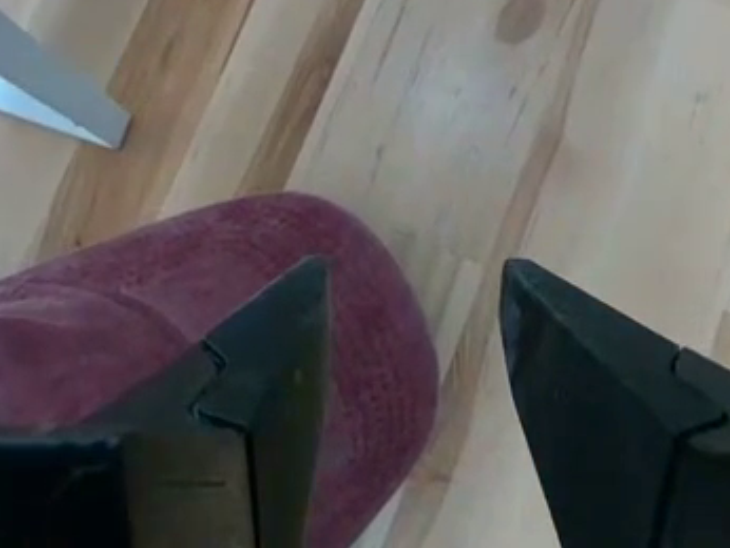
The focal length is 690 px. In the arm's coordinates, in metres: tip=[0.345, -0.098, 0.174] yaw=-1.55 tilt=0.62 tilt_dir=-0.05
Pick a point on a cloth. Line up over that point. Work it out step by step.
Cloth: at (20, 350)
Spot straight below the gripper: (365, 339)
Error right in the picture ≈ -0.105 m
Error up in the picture ≈ -0.006 m
Picture right, in the arm's axes = (cos(yaw), sin(yaw)) = (cos(-1.55), sin(-1.55)) = (0.021, -1.000)
Picture up, in the arm's axes = (-sin(yaw), cos(yaw)) = (1.000, 0.021)
Move = error right · picture right + error up · picture up = -0.105 · (0.021, -1.000) + (-0.006) · (1.000, 0.021) = (-0.008, 0.105) m
Goal = tip + move = (0.345, -0.098) + (-0.008, 0.105) = (0.337, 0.007) m
Length of the move = √((-0.008)² + 0.105²) = 0.105 m
Lined up to begin with (within 0.02 m)? 0.105 ≥ 0.02, so no
